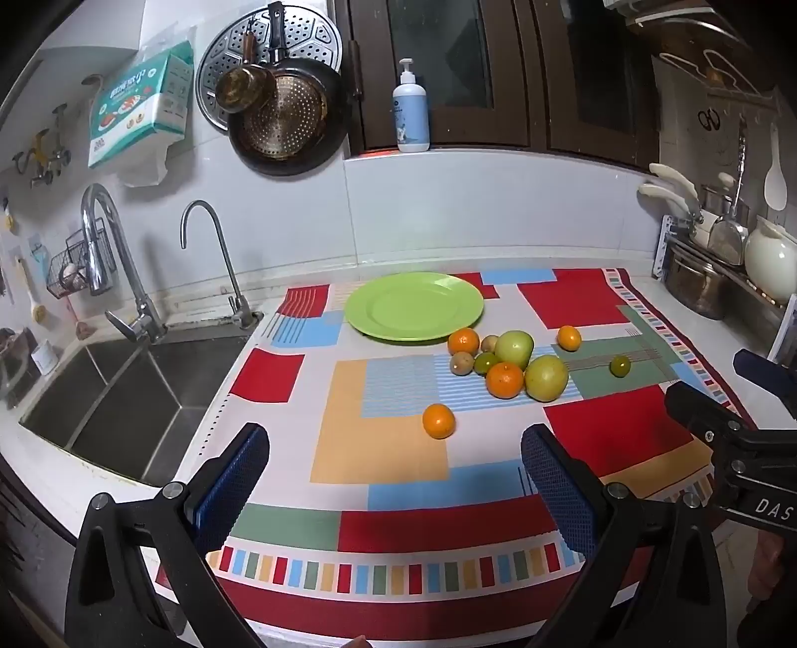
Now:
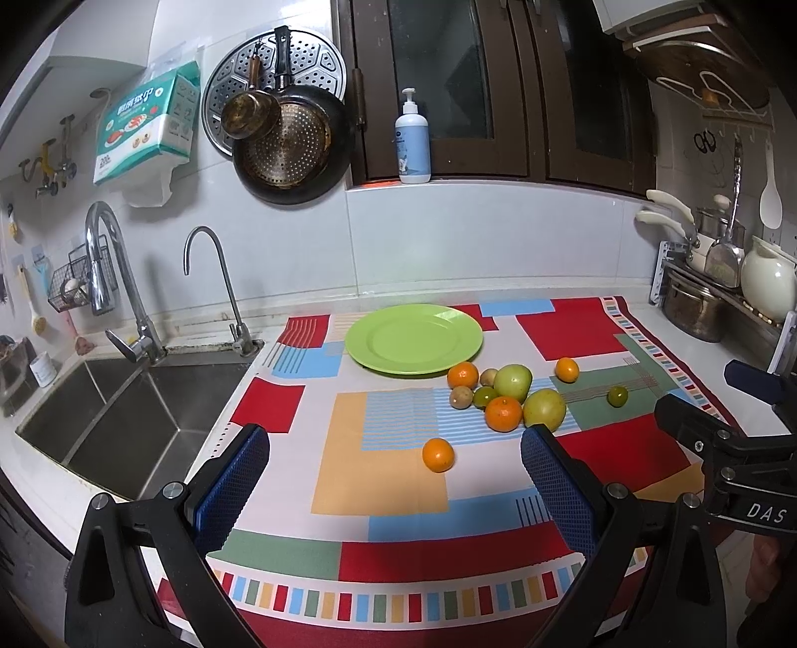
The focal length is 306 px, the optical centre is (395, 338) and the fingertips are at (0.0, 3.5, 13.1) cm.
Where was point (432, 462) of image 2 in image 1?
[432, 428]
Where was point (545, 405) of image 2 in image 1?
[547, 372]
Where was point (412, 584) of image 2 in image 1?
[412, 555]
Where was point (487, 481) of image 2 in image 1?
[489, 448]
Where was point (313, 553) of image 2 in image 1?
[312, 523]
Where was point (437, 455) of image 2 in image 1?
[437, 421]
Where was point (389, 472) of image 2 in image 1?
[389, 439]
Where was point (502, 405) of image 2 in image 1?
[504, 371]
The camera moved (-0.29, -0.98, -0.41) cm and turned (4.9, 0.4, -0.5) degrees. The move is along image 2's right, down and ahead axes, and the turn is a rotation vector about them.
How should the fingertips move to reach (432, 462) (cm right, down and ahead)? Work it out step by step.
Match in image 1: (432, 428)
Lens distortion: small
Corrected for the turn = (432, 428) rotated by (-4.9, -0.4, 0.5) degrees = (430, 457)
Shift in y = 457 - 462 = -5 px, too small to triangulate
Depth ≈ 27.4 cm
Right of the camera ≈ 3.6 cm
Down from the camera ≈ 11.8 cm
From the fingertips = (right, down, depth) - fingertips = (3.6, 11.8, 27.4) - (0.0, 3.5, 13.1) = (3.6, 8.3, 14.3) cm
Is that point where the fingertips would close? no
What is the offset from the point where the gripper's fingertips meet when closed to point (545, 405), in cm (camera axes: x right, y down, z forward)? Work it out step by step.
Match in image 1: (547, 372)
Lens distortion: too large to triangulate
Depth ≈ 28.9 cm
Right of the camera ≈ 15.8 cm
Down from the camera ≈ 7.1 cm
From the fingertips = (right, down, depth) - fingertips = (15.8, 7.1, 28.9) - (0.0, 3.5, 13.1) = (15.8, 3.6, 15.8) cm
Is that point where the fingertips would close? no
